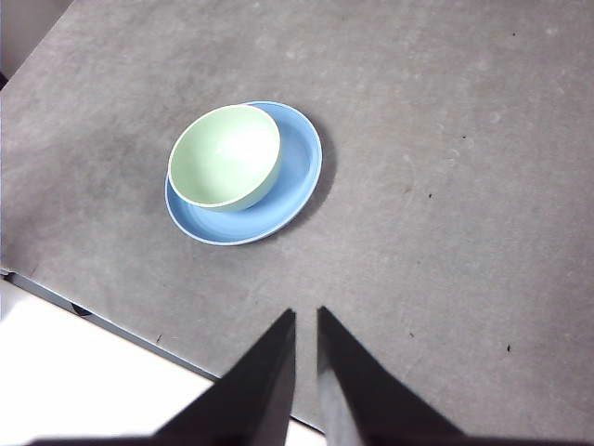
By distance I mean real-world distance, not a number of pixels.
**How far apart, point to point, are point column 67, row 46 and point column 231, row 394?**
Just about 0.862 m.

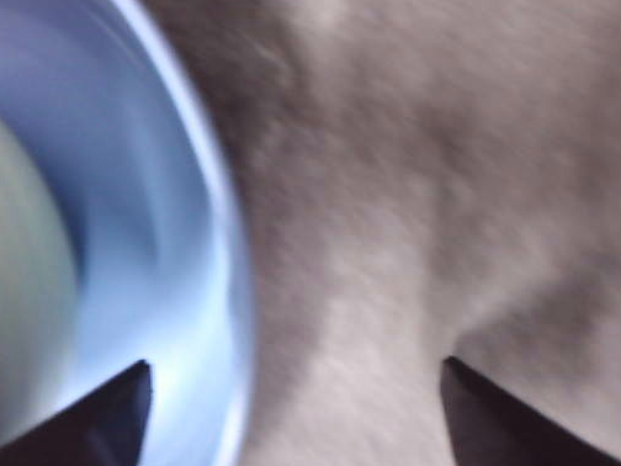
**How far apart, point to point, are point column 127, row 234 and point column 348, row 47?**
Just about 0.078 m.

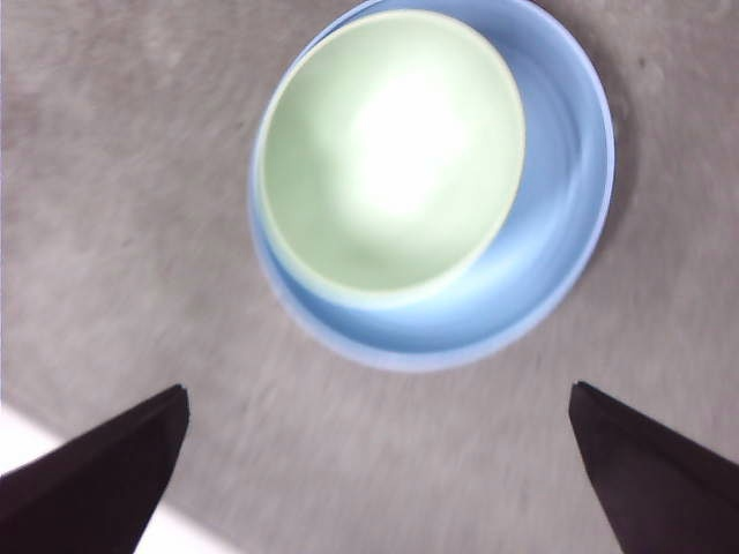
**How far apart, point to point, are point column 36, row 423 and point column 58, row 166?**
Just about 0.202 m.

